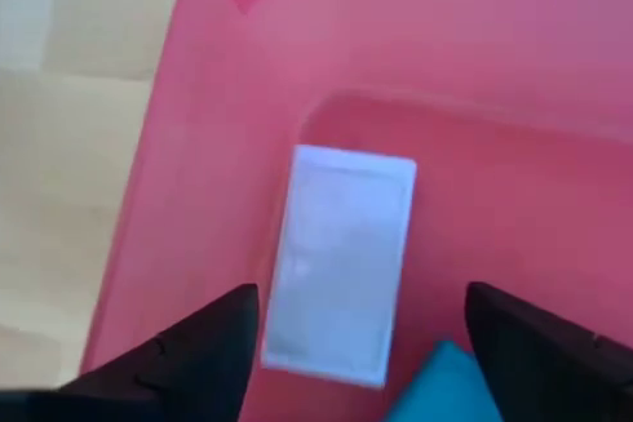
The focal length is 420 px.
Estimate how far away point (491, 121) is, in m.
0.13
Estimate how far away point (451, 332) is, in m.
0.13
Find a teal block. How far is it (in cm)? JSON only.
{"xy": [446, 407], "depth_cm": 10.9}
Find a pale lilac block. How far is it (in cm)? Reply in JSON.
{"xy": [342, 263], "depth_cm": 11.6}
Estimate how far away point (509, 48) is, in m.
0.13
